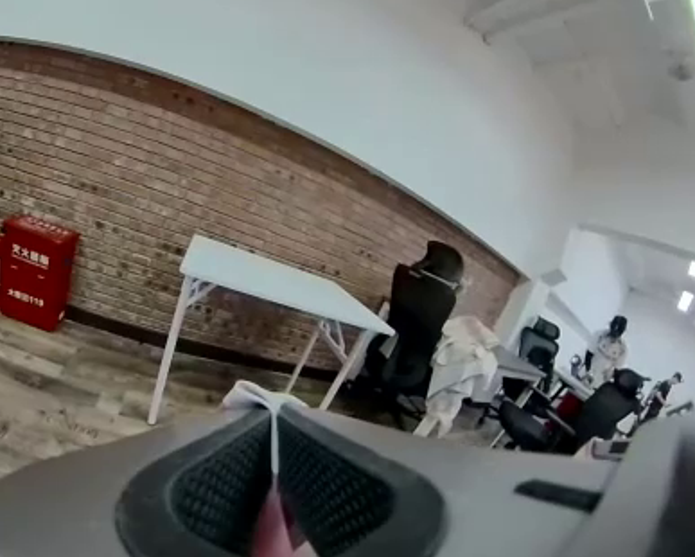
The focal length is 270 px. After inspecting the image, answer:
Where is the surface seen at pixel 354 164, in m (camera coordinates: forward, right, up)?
(1.620, 0.064, 0.695)

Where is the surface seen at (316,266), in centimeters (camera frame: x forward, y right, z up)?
(170.5, -18.8, 7.3)

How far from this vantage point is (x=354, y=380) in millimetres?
2062

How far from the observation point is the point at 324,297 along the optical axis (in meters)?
1.107

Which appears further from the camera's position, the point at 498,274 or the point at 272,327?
the point at 498,274

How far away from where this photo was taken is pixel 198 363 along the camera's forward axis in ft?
4.700

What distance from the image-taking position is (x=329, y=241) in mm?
1695

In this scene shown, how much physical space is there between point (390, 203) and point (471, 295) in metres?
1.300

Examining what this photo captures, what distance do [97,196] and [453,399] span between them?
6.871 feet

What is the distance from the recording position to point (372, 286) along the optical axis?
6.422ft

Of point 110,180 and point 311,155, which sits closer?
point 110,180

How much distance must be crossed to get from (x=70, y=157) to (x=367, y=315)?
1687 mm

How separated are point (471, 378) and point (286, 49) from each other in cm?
184.0

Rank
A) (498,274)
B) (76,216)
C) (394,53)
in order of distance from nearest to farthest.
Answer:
(76,216) → (394,53) → (498,274)

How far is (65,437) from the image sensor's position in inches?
21.90

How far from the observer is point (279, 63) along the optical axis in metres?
1.118

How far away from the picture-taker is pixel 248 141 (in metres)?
1.293

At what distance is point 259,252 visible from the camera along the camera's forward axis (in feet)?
4.938

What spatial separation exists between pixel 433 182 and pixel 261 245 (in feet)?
3.856

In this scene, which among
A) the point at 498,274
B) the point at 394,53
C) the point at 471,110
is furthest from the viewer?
the point at 498,274

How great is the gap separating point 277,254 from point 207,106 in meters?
0.917

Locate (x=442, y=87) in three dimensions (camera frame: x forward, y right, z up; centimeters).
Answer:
(158.9, 67.9, 121.7)

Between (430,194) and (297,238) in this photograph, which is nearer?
(297,238)
